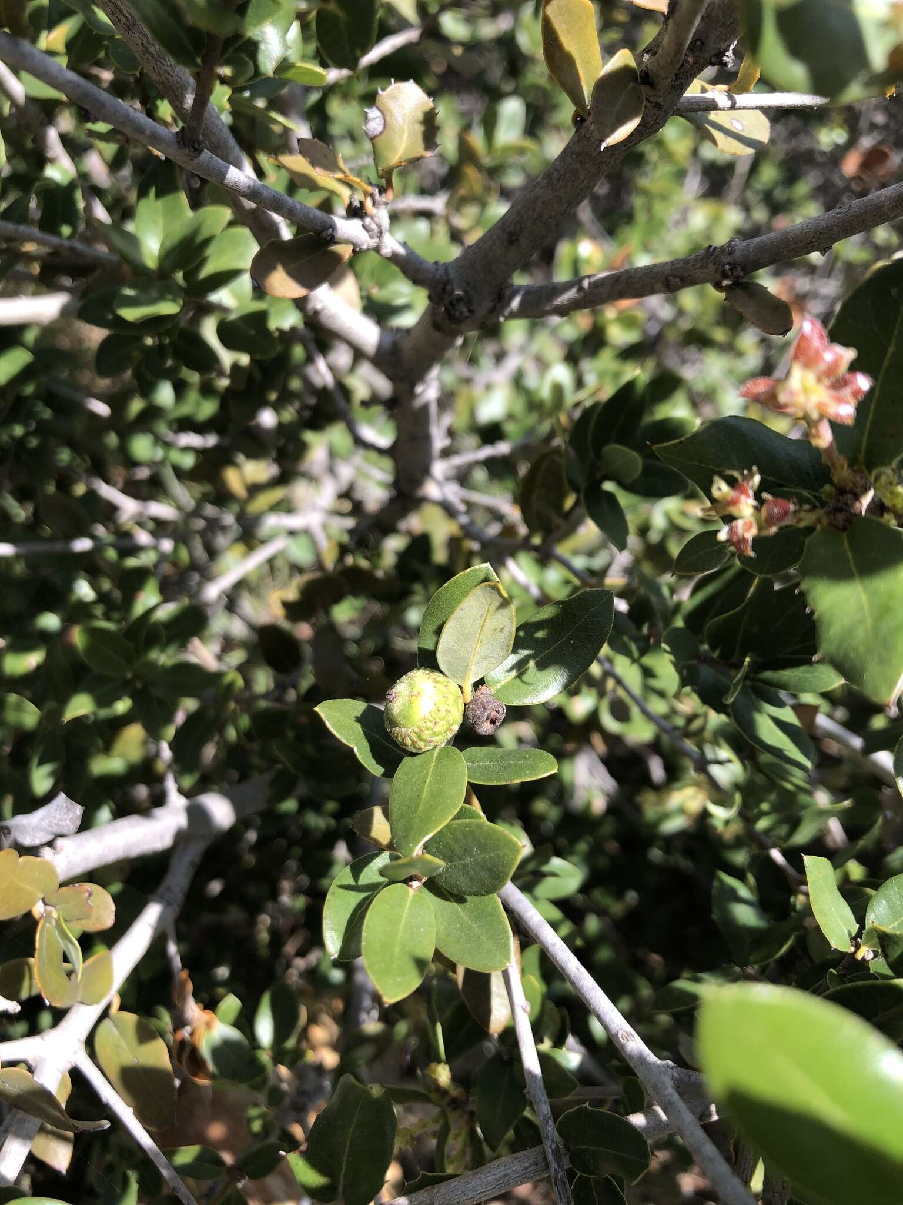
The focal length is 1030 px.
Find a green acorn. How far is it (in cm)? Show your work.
Location: (422, 710)
Edge pixels: (401, 746), (444, 675)
Span in the image = √((444 - 401)² + (746 - 675)²) = 83 px
Actual span ≈ 1.5 cm
Depth = focal length · actual span / span in the image = 1030 · 1.5 / 83 = 18.6 cm
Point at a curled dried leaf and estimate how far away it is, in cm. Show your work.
Location: (296, 265)
Edge pixels: (252, 276), (350, 252)
Span in the image = √((350 - 252)² + (276 - 252)²) = 101 px
Actual span ≈ 2.1 cm
Depth = focal length · actual span / span in the image = 1030 · 2.1 / 101 = 21.4 cm
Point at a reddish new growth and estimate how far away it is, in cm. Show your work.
Location: (814, 385)
Edge pixels: (769, 409), (856, 353)
Span in the image = √((856 - 769)² + (409 - 353)²) = 103 px
Actual span ≈ 1.6 cm
Depth = focal length · actual span / span in the image = 1030 · 1.6 / 103 = 16.0 cm
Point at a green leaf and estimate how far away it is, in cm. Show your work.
Location: (746, 453)
Edge pixels: (656, 445), (828, 472)
Span in the image = √((828 - 656)² + (472 - 445)²) = 174 px
Actual span ≈ 3.1 cm
Depth = focal length · actual span / span in the image = 1030 · 3.1 / 174 = 18.4 cm
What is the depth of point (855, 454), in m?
0.177
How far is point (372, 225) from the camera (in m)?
0.220
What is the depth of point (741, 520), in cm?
16.9
